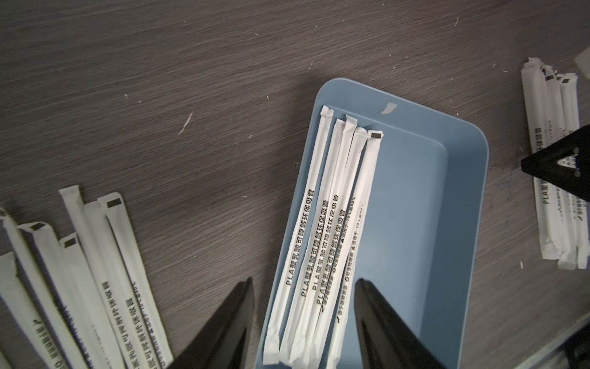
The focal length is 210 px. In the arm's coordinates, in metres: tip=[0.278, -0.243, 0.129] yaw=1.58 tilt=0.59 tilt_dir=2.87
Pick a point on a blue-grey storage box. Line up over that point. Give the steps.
Blue-grey storage box: pixel (416, 249)
Where the gripper would land: (280, 249)
Gap right in the image ≈ 0.153 m
Gap up in the image ≈ -0.010 m
Image right, in the arm's axes = (cos(yaw), sin(yaw)) = (cos(1.58), sin(1.58)) = (-0.009, 1.000)
Image up, in the arm's axes = (-sin(yaw), cos(yaw)) = (-1.000, -0.009)
Move = gap right × image right + gap up × image up = 0.153 × (-0.009, 1.000) + (-0.010) × (-1.000, -0.009) = (0.009, 0.153) m
Target = tip + move = (0.278, -0.243) + (0.009, 0.153) = (0.287, -0.090) m
Length of the move = √(0.009² + 0.153²) = 0.153 m
Lined up before the move (within 0.02 m)? 0.153 ≥ 0.02, so no
